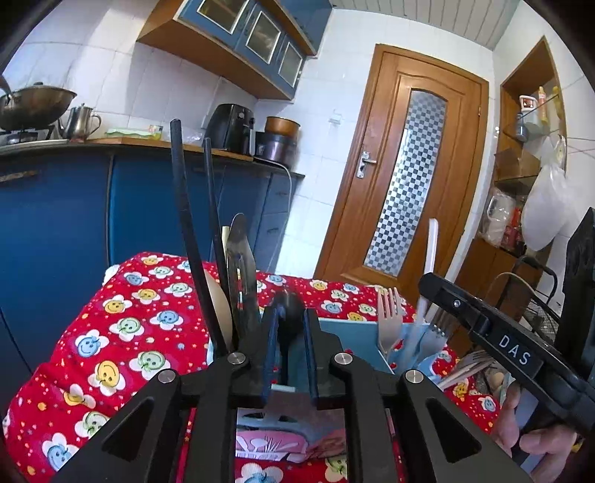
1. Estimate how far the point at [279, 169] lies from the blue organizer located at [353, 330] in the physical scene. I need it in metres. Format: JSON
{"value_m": 1.141}
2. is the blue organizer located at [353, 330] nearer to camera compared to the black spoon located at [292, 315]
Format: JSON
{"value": false}
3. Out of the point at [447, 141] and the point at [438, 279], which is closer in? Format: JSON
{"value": "point at [438, 279]"}
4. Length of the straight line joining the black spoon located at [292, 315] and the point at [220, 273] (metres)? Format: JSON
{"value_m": 0.048}
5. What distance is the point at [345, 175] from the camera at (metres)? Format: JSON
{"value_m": 1.394}
